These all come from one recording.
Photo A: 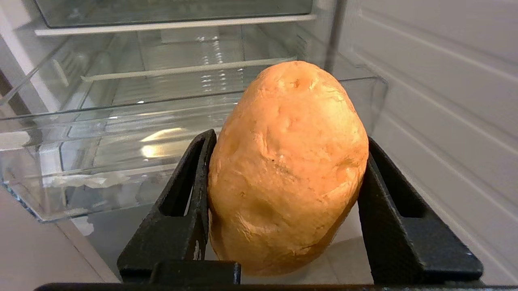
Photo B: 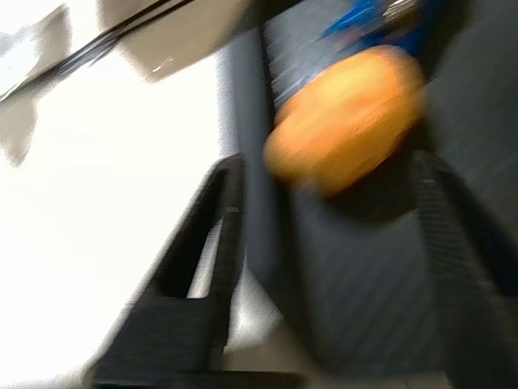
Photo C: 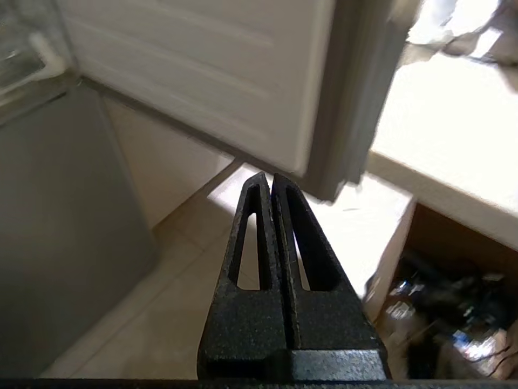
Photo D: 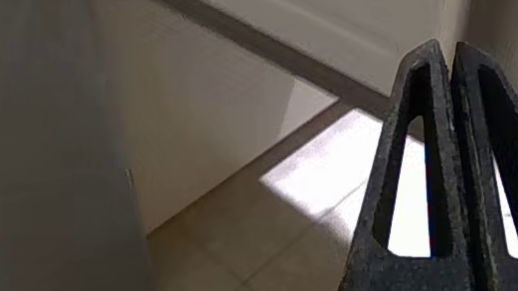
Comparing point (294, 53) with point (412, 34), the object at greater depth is point (294, 53).
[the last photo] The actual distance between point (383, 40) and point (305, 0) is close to 6.5 centimeters.
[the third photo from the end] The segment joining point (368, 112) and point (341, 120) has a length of 1.7 centimeters.
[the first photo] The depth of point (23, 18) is 40.1 centimeters.
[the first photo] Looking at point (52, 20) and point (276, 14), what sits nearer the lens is point (52, 20).
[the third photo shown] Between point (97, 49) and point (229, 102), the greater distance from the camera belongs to point (97, 49).
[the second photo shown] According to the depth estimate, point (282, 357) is 28.5 centimeters from the camera.
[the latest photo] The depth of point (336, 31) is 43.9 centimeters.
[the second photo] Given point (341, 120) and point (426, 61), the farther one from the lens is point (426, 61).
